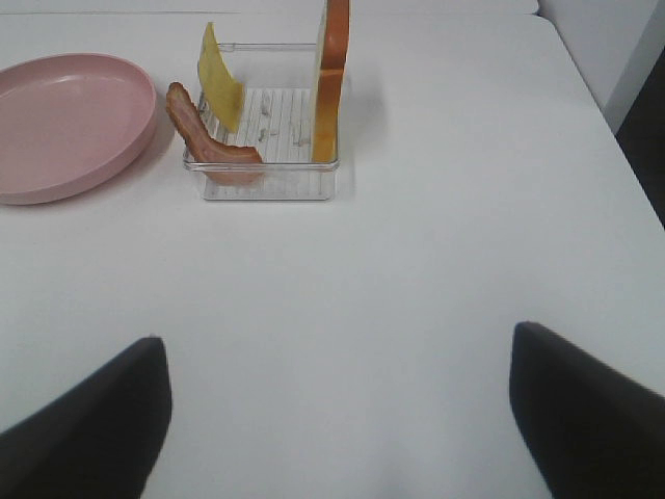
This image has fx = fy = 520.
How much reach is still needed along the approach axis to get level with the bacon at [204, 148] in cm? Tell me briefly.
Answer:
34.9 cm or so.
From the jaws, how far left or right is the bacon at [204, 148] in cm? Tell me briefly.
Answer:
10.5 cm left to line up with the bacon at [204, 148].
